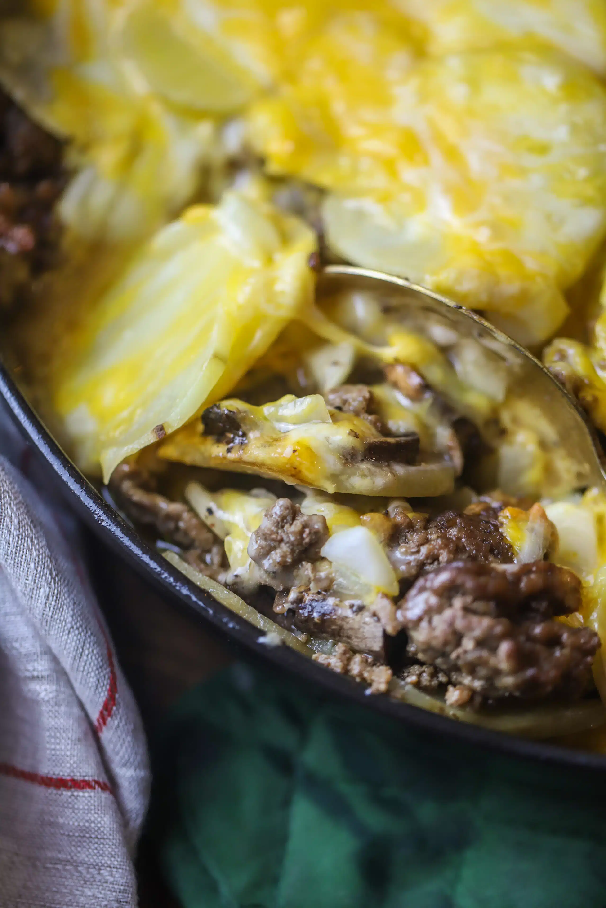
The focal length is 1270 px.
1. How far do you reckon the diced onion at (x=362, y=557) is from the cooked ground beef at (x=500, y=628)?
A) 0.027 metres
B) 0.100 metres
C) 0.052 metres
A) 0.027 metres
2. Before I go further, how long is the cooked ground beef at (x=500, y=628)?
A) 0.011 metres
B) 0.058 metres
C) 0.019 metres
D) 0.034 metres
D) 0.034 metres
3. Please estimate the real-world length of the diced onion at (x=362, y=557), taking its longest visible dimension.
0.014 metres
